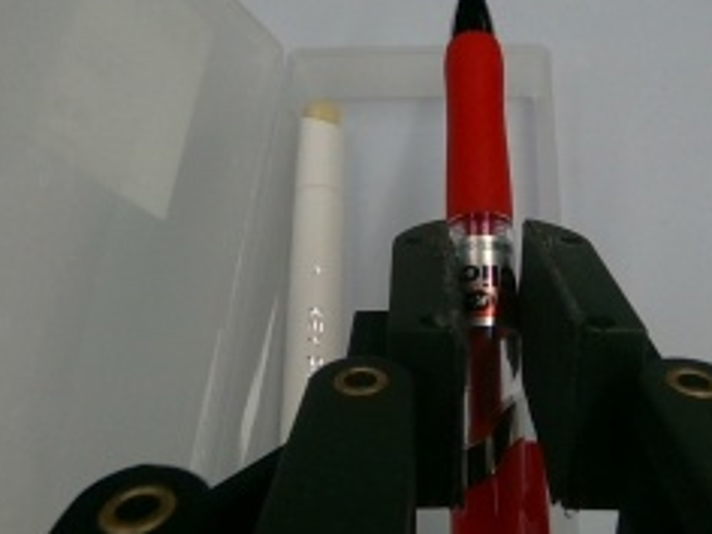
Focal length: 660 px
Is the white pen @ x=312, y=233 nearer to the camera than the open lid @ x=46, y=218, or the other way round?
The closer one is the open lid.
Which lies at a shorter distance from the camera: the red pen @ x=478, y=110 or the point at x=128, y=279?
The closer one is the red pen @ x=478, y=110.
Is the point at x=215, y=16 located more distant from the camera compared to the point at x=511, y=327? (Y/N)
Y.
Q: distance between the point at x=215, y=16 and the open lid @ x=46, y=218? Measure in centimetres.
The distance is about 7.1 centimetres.
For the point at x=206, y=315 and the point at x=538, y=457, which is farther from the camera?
I think the point at x=206, y=315.
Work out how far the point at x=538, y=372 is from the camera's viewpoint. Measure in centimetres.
Close to 8.3 centimetres.
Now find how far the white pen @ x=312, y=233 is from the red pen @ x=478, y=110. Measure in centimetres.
~7.5 centimetres
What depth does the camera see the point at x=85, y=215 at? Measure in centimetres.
The point at x=85, y=215 sits about 12.9 centimetres away.
